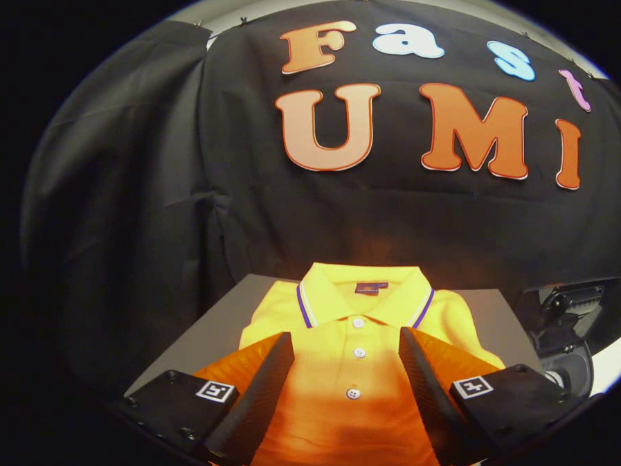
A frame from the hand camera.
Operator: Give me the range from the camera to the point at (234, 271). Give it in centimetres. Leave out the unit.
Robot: 77.5
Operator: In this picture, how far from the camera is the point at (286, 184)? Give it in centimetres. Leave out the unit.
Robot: 71.1
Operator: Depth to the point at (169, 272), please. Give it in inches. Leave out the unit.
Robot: 23.4
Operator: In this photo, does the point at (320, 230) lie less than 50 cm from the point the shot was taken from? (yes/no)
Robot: no
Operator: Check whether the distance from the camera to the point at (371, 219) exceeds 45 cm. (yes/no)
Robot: yes
